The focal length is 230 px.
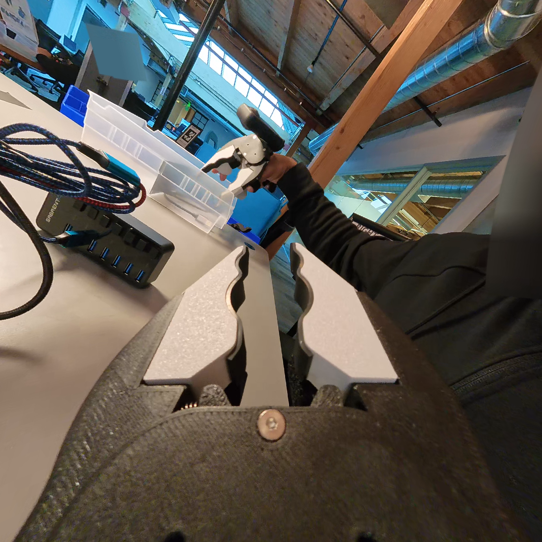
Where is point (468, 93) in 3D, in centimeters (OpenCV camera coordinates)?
(241.4, -217.3, 278.0)

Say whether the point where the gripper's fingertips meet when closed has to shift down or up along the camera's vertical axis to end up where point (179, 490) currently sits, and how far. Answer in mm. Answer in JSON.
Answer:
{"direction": "down", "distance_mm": 56}

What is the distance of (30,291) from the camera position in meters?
0.155

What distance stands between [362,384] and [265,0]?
18.866 ft

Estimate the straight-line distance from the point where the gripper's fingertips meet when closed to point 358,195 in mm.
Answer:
5298

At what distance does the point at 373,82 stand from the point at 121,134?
5.991 ft

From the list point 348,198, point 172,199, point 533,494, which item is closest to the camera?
point 533,494

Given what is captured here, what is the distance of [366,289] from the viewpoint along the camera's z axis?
43.3cm

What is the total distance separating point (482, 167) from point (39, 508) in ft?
10.397

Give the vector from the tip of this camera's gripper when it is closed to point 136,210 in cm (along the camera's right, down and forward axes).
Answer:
(-21.5, -8.1, 21.1)

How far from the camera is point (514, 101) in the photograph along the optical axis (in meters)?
2.175

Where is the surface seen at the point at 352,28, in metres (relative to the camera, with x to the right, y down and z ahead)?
(0.986, -2.924, 2.743)

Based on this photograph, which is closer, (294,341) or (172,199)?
(294,341)

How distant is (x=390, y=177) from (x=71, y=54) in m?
5.836

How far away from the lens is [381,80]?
1.511 metres

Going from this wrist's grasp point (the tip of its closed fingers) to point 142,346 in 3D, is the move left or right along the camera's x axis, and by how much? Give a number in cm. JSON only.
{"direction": "left", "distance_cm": 4.1}

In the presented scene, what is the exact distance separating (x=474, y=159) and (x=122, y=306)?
3.112 meters

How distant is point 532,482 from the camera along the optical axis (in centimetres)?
14.7

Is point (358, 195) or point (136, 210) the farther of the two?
point (358, 195)

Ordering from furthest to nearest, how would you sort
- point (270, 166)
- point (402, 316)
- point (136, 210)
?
point (270, 166) → point (136, 210) → point (402, 316)

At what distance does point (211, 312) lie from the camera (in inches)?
3.36

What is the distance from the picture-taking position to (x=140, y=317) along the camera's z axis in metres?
0.195

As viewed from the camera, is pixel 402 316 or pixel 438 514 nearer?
pixel 438 514

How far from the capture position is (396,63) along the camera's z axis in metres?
1.486

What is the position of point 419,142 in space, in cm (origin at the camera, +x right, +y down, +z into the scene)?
(213.7, -185.6, 328.2)

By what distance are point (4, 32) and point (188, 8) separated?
502.7cm

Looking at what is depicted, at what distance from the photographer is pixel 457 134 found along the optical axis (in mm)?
2644
